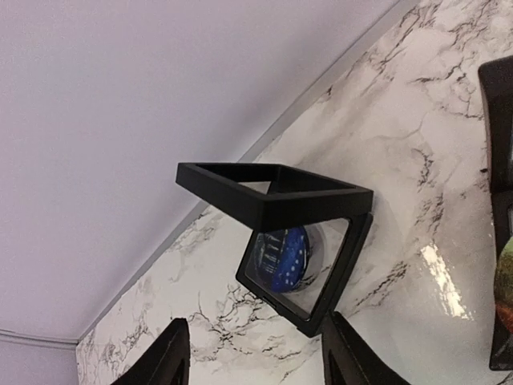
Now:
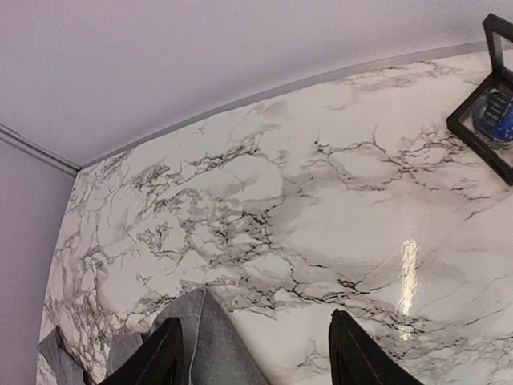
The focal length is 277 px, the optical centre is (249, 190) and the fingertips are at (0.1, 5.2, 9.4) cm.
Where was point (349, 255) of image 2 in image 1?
out of view
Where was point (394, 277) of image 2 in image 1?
out of view
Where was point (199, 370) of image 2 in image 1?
out of view
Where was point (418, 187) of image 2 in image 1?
[237, 353]
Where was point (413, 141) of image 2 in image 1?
[224, 304]
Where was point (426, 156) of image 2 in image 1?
[236, 318]
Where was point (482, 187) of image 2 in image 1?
[289, 342]
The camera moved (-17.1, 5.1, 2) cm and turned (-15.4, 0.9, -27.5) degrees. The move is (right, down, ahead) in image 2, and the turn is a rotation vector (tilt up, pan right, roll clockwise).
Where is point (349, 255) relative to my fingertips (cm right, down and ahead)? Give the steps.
Match in image 1: out of view, so can't triangulate
Estimated depth ≈ 18.4 cm
Right of the camera ≈ 7.1 cm
Down from the camera ≈ 4.6 cm
Offset = (right, down, depth) − fingertips = (7.1, 4.6, 18.4) − (0.1, 5.2, 9.4) = (7.0, -0.6, 9.0) cm
Would the fingertips close on that exact spot? no
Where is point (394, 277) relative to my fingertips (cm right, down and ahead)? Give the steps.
Match in image 1: out of view, so can't triangulate
Estimated depth ≈ 16.0 cm
Right of the camera ≈ 9.6 cm
Down from the camera ≈ 5.7 cm
Offset = (right, down, depth) − fingertips = (9.6, 5.7, 16.0) − (0.1, 5.2, 9.4) = (9.5, 0.5, 6.6) cm
Would the fingertips close on that exact spot? no
